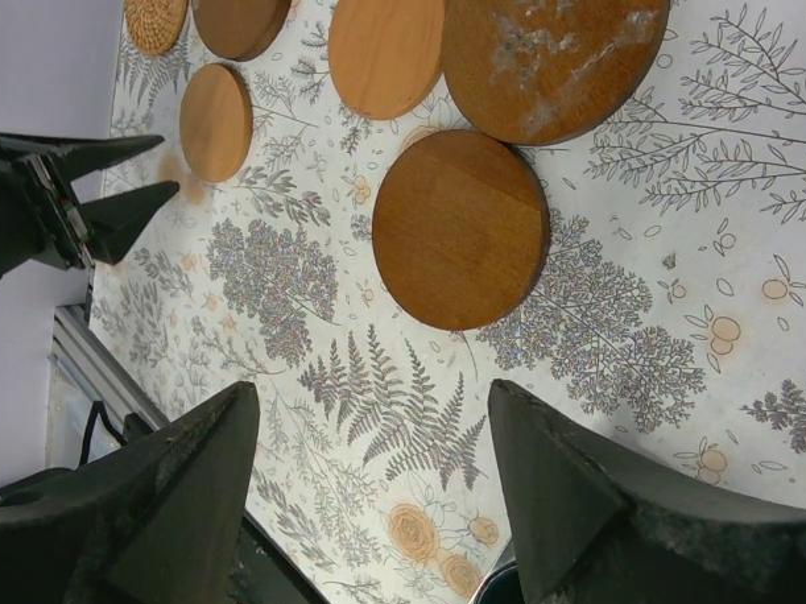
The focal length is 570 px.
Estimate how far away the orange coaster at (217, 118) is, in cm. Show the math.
True size: about 8.8 cm
Edge pixels: (215, 65), (215, 181)
Size in pixels = 181 - 65 = 116 px
Distance = focal length * true size / size in pixels = 570 * 8.8 / 116 = 43.2 cm
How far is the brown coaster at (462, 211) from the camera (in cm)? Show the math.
True size: about 10.7 cm
Edge pixels: (416, 318), (502, 145)
Size in pixels = sqrt((502 - 416)^2 + (318 - 145)^2) = 193 px
Distance = focal length * true size / size in pixels = 570 * 10.7 / 193 = 31.6 cm
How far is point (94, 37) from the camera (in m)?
0.587
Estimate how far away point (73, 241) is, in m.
0.373
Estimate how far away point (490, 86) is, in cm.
28.6
